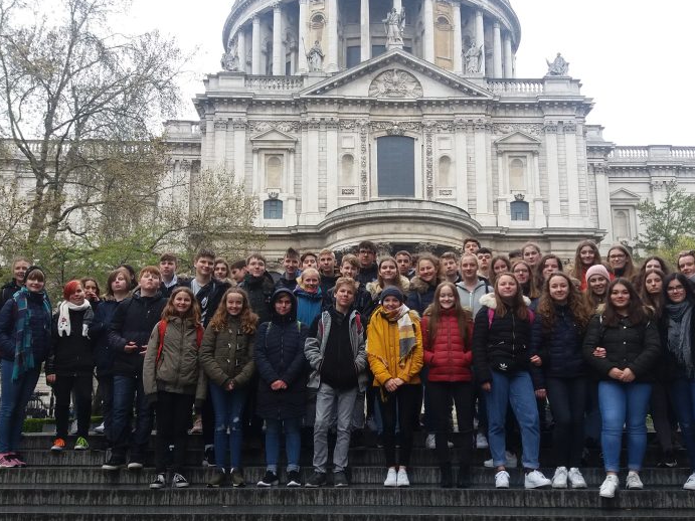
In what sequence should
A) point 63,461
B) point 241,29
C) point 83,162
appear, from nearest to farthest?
point 63,461 < point 83,162 < point 241,29

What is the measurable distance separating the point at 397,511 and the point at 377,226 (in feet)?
81.5

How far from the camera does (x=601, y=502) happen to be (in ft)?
23.7

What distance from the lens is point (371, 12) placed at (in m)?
56.9

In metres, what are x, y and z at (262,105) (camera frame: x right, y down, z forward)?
(-4.60, -8.37, 40.63)

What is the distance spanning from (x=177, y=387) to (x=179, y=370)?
19 centimetres

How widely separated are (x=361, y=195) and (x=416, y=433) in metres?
30.4

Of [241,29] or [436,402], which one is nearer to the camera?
[436,402]

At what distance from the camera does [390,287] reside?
332 inches

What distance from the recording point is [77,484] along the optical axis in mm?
8596

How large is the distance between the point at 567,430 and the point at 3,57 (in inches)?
759

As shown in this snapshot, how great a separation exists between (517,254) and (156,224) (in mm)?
15764

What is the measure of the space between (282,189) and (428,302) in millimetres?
30885

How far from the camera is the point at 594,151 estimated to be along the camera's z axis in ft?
152

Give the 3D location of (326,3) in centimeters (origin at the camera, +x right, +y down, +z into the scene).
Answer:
(-150, -1826, 5359)

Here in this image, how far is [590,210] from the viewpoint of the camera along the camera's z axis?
142 feet

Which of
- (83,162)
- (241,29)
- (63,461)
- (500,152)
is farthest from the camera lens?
(241,29)

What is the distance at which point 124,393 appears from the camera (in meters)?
8.90

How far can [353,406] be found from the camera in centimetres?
850

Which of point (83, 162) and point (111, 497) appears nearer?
point (111, 497)

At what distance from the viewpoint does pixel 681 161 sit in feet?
158

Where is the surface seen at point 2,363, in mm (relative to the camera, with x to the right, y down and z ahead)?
(-4222, 1262, 9247)

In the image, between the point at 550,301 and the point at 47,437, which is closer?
the point at 550,301
